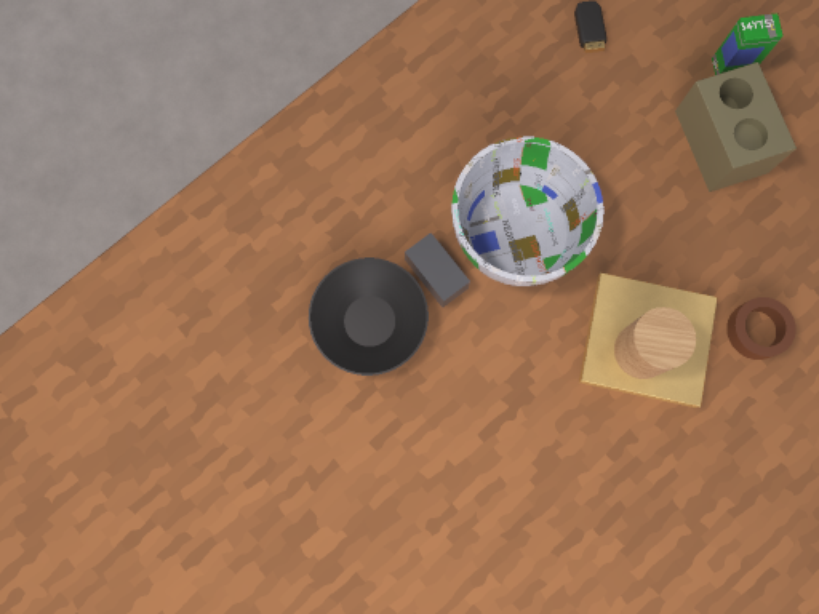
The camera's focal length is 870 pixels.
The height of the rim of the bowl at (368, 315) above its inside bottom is 2 cm.
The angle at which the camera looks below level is 78 degrees.
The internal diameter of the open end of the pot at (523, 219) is 11 cm.
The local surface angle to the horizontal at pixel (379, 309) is 1 degree.
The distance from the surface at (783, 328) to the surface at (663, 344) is 13 cm.
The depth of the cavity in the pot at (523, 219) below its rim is 6 cm.
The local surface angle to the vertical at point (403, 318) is 50 degrees.
